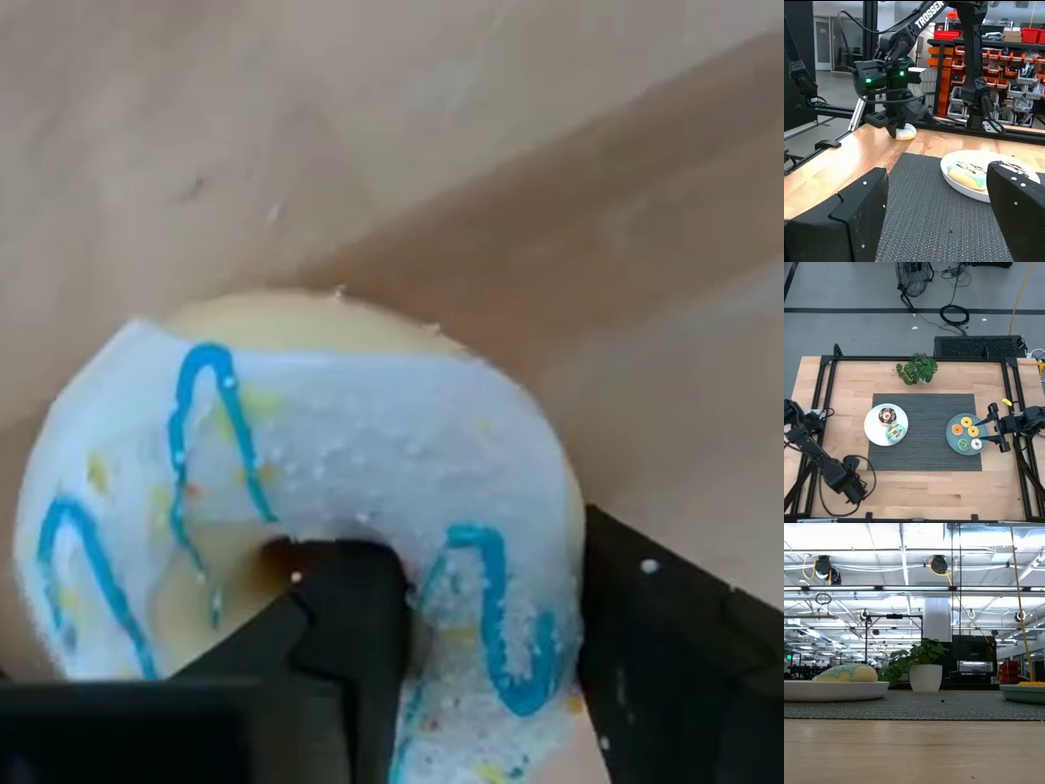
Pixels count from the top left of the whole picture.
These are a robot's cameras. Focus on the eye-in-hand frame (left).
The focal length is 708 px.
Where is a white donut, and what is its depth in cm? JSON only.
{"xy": [318, 471], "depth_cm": 8.7}
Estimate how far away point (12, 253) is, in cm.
11.8
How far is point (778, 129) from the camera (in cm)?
8.9
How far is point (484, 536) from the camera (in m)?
0.09
